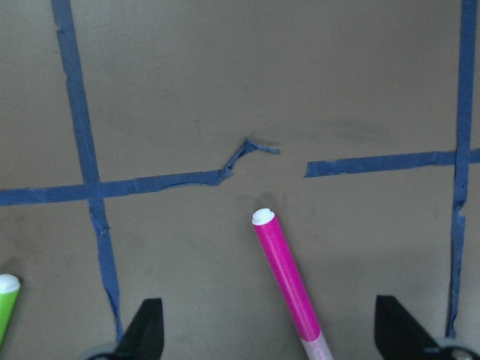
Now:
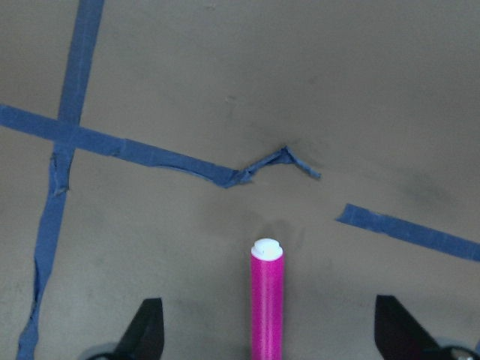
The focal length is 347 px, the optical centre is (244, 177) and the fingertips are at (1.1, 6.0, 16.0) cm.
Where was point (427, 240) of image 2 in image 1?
[378, 165]
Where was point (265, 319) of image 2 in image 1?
[281, 266]
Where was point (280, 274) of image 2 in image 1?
[279, 230]
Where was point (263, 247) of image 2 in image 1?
[258, 216]
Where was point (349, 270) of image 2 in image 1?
[330, 209]
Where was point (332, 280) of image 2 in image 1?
[321, 222]
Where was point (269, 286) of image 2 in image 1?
[274, 241]
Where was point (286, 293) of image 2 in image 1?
[291, 243]
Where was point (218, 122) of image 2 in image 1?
[193, 142]
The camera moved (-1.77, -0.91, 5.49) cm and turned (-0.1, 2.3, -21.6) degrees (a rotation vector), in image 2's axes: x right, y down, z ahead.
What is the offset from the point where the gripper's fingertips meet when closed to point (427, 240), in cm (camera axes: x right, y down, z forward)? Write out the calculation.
Match in image 1: (378, 165)
Lens distortion: small
With the camera's turn undone = (378, 165) rotated by (0.1, -2.3, 21.6) degrees = (358, 211)
Parallax in x = 358 - 427 = -69 px
Pixels from centre = 358 - 244 = 114 px
Depth = (focal length * move right - pixels from centre * move ahead) / parallax = (347 * (-1.77) - 114 * 5.49) / (-69) = (-614.19 - 625.86) / (-69) = -1240.05 / (-69) = 18.0 cm
Right of the camera = (x - centre x) * depth / focal length = (427 - 244) * 18.0 / 347 = 9.5 cm
Down from the camera = (y - centre y) * depth / focal length = (240 - 177) * 18.0 / 347 = 3.3 cm
From the fingertips = (right, down, depth) - fingertips = (9.5, 3.3, 18.0) - (1.1, 6.0, 16.0) = (8.4, -2.7, 2.0) cm
Between the fingers? no
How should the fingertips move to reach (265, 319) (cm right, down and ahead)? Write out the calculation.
Match in image 1: (281, 266)
Lens distortion: small
With the camera's turn undone = (281, 266) rotated by (0.1, -2.3, 21.6) degrees = (232, 270)
Parallax in y = 270 - 319 = -49 px
Pixels from centre = 270 - 177 = 93 px
Depth = (focal length * move down - pixels from centre * move ahead) / parallax = (347 * (-0.91) - 93 * 5.49) / (-49) = (-315.77 - 510.57) / (-49) = -826.34 / (-49) = 16.9 cm
Right of the camera = (x - centre x) * depth / focal length = (265 - 244) * 16.9 / 347 = 1.0 cm
Down from the camera = (y - centre y) * depth / focal length = (319 - 177) * 16.9 / 347 = 6.9 cm
From the fingertips = (right, down, depth) - fingertips = (1.0, 6.9, 16.9) - (1.1, 6.0, 16.0) = (-0.1, 0.9, 0.9) cm
Between the fingers? maybe
